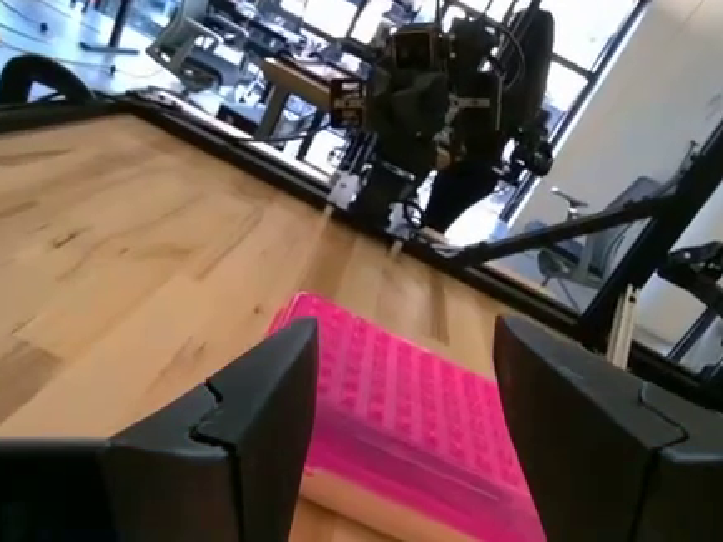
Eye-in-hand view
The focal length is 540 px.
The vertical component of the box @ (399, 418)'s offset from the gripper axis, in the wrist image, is 13.4cm down.
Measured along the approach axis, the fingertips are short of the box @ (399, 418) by 15.1cm.
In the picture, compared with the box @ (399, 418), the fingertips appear higher.
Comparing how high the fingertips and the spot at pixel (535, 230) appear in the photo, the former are lower.
